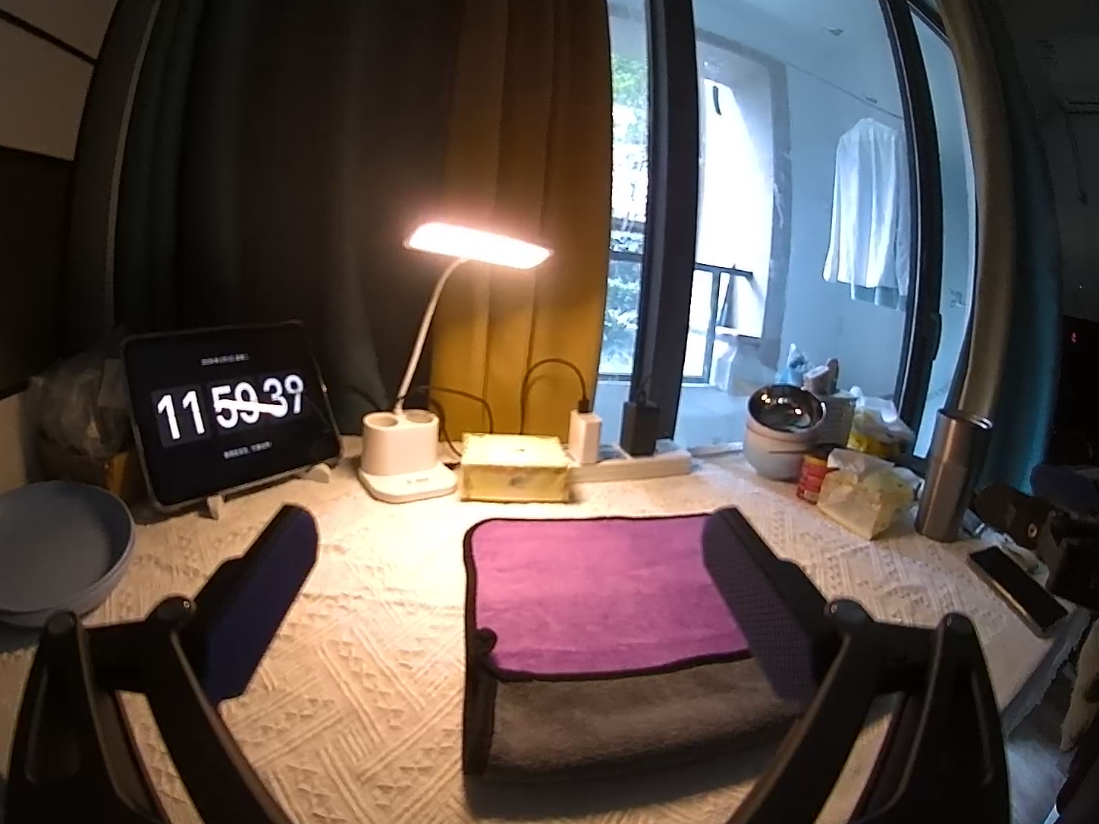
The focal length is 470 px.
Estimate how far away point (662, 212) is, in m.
0.702
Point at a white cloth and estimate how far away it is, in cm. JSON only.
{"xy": [869, 237], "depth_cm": 145.8}
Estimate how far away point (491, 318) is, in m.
0.595
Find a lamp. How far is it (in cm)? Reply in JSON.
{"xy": [401, 470], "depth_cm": 52.1}
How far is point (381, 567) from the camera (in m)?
0.362
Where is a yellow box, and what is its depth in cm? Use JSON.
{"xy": [502, 467], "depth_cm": 49.4}
